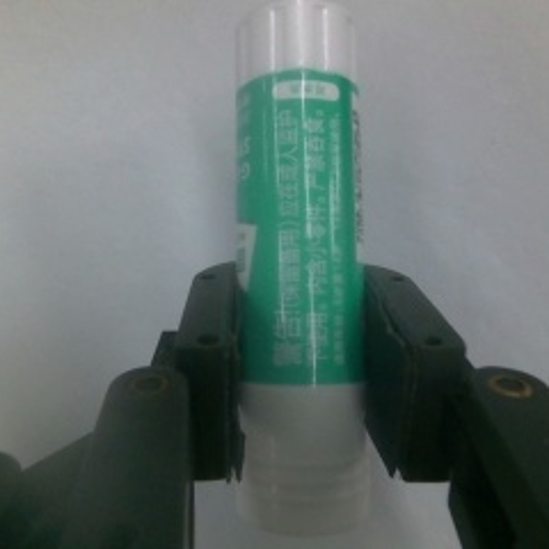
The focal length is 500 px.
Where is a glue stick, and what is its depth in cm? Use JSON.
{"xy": [303, 490], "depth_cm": 8.2}
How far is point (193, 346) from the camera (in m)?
0.070
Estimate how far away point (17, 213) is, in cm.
14.4
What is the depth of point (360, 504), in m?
0.086
